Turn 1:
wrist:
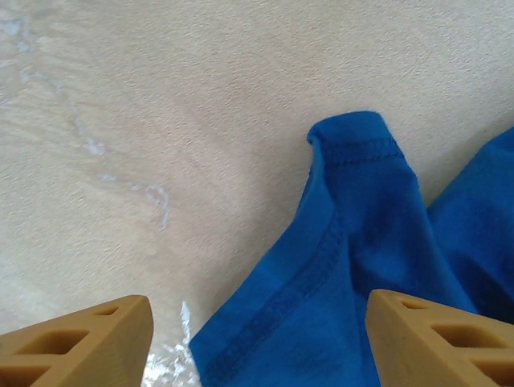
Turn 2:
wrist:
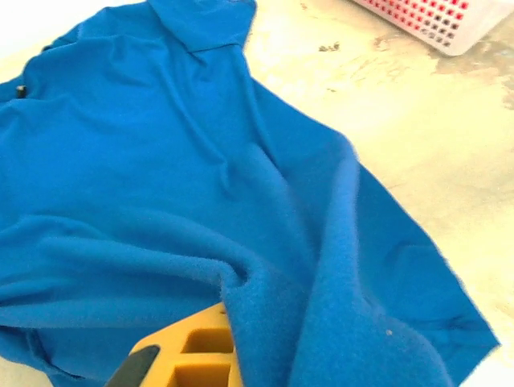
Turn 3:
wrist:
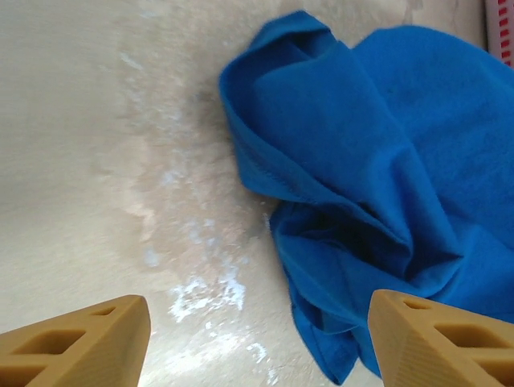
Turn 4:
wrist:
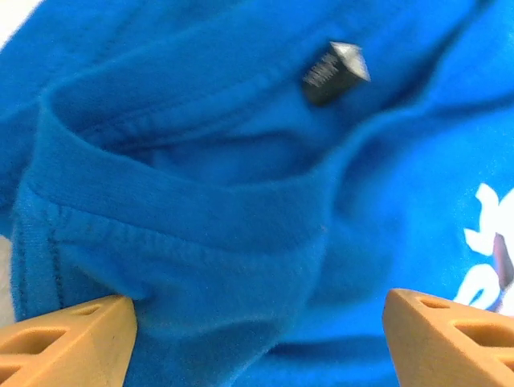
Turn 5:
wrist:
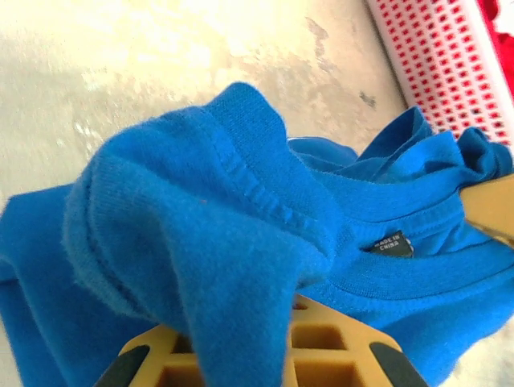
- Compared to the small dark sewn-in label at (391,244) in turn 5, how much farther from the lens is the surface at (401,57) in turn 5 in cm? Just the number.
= 25.6
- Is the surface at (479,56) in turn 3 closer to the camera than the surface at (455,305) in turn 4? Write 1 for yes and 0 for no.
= 0
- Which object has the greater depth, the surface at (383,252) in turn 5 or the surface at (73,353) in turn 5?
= surface at (383,252) in turn 5
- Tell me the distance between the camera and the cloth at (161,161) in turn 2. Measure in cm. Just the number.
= 34.7
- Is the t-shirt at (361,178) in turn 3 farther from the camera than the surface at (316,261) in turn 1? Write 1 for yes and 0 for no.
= 1
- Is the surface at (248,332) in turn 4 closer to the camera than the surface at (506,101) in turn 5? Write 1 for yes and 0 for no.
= 1
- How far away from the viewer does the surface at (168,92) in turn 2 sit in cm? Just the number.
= 38.2
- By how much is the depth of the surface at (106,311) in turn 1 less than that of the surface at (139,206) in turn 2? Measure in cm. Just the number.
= 24.2
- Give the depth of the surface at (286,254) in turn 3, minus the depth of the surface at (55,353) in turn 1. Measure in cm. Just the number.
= 8.1
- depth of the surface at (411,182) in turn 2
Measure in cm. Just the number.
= 31.9
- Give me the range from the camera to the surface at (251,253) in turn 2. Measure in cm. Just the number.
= 28.1
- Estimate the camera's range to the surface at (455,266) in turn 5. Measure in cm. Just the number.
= 13.5
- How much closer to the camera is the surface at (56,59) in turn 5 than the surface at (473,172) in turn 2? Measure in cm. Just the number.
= 16.8
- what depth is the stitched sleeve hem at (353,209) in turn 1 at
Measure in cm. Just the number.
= 11.5
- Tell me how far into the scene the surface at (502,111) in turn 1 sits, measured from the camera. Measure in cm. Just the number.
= 11.7
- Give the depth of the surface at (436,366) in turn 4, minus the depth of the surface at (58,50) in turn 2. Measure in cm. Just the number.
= -31.7
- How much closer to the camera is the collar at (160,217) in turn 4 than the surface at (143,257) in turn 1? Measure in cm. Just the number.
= 4.2
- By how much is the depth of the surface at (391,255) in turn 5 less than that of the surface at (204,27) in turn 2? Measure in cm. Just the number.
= 28.9
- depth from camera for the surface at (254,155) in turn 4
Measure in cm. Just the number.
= 10.6
